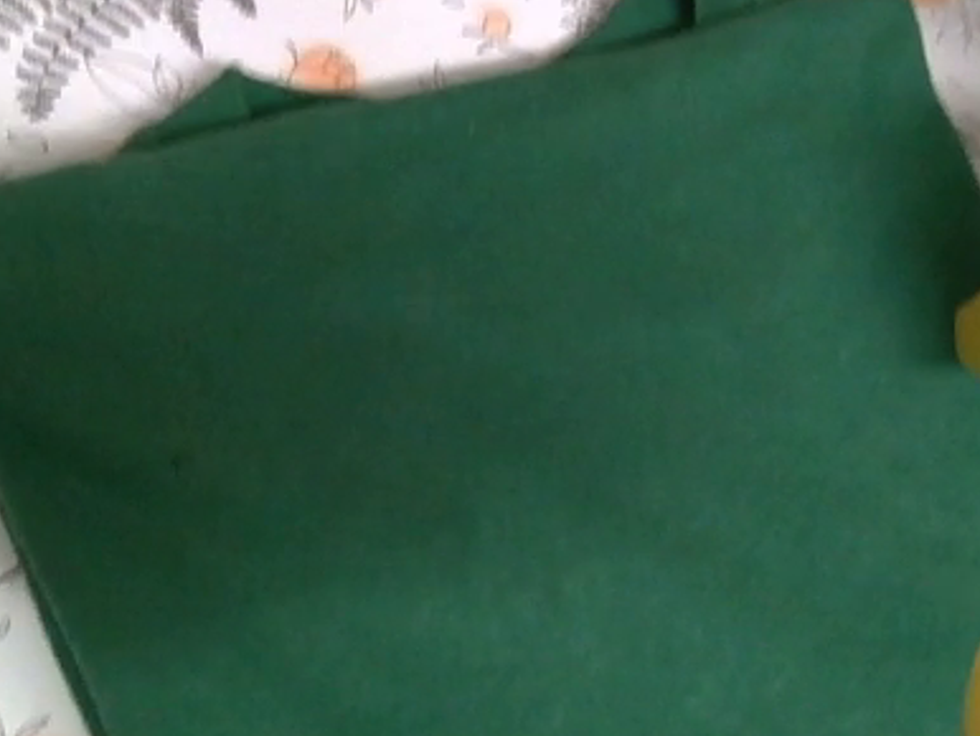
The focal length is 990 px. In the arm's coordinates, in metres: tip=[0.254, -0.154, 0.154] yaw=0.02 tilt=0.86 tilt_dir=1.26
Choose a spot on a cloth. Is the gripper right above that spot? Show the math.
Cloth: at (498, 478)
Where the gripper would land: (263, 687)
Offset right in the image ≈ 0.056 m
Offset up in the image ≈ 0.048 m
Image right, in the arm's axes = (cos(yaw), sin(yaw)) = (cos(0.02), sin(0.02)) = (1.000, 0.020)
Image up, in the arm's axes = (-sin(yaw), cos(yaw)) = (-0.020, 1.000)
Move = offset right * image right + offset up * image up = 0.056 * (1.000, 0.020) + 0.048 * (-0.020, 1.000) = (0.055, 0.049) m
Goal = tip + move = (0.254, -0.154) + (0.055, 0.049) = (0.309, -0.105) m
Distance to move = sqrt(0.055^2 + 0.049^2) = 0.074 m
Lined up (within 0.02 m)? 0.074 >= 0.02, so no
